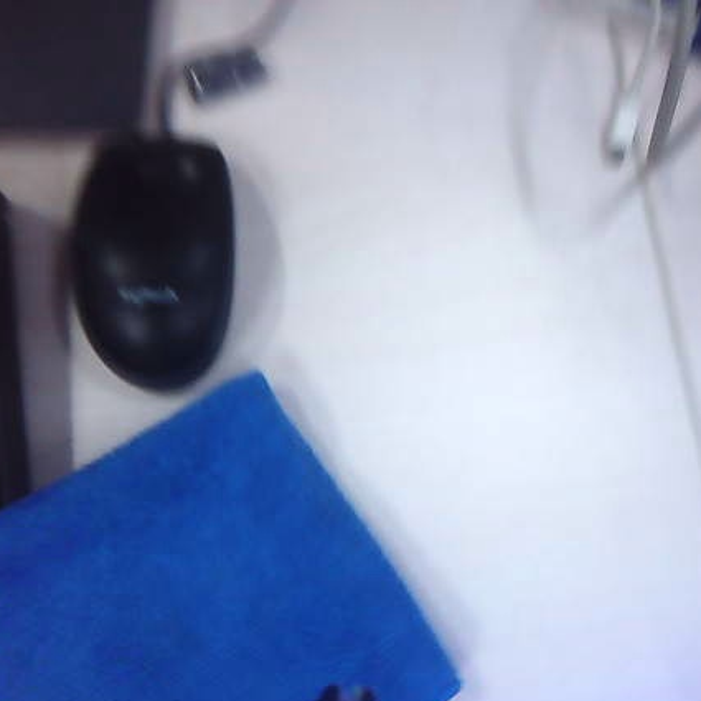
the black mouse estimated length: 0.106 m
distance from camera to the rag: 0.274 m
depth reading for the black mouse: 0.284 m
